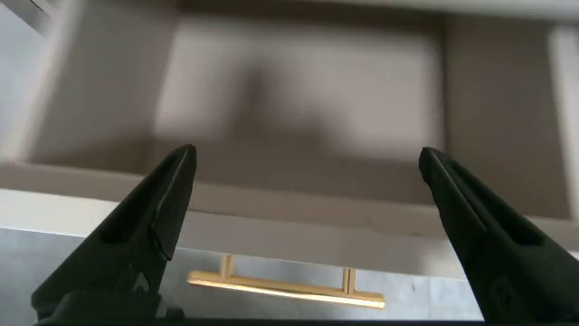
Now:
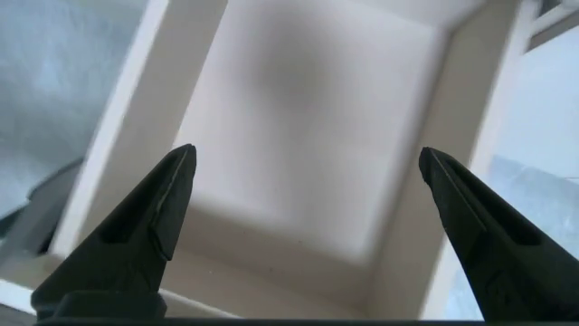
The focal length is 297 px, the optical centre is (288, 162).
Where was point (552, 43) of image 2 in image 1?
out of view
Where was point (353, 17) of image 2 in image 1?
[323, 95]
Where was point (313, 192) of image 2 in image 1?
out of view
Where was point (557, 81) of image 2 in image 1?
out of view
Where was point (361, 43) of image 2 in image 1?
[343, 124]
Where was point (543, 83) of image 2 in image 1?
out of view
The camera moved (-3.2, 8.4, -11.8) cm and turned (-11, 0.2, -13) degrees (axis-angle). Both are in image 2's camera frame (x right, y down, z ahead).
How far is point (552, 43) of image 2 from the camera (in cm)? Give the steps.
In image 1: out of view, so can't triangulate
Estimated depth ≈ 29.7 cm
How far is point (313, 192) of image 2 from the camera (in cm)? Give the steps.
In image 1: out of view, so can't triangulate
Estimated depth ≈ 40.8 cm
